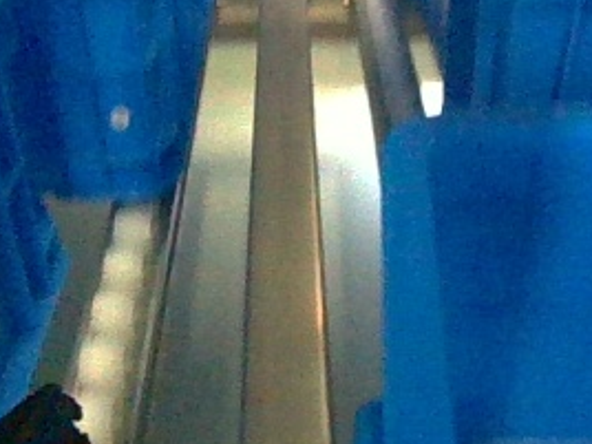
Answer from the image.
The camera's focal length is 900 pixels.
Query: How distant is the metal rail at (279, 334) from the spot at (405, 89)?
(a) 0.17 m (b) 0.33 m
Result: b
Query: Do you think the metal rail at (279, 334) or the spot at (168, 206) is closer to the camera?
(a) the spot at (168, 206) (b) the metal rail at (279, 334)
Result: b
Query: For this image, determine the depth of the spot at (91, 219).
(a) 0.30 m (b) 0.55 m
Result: b
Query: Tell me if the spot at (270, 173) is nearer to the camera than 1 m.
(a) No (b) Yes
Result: b
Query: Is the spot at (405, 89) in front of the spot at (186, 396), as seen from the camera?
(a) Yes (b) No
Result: b
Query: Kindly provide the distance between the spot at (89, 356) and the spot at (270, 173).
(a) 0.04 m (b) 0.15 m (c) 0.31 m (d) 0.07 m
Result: b
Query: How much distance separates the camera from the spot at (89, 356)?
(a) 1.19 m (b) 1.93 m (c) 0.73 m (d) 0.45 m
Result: d
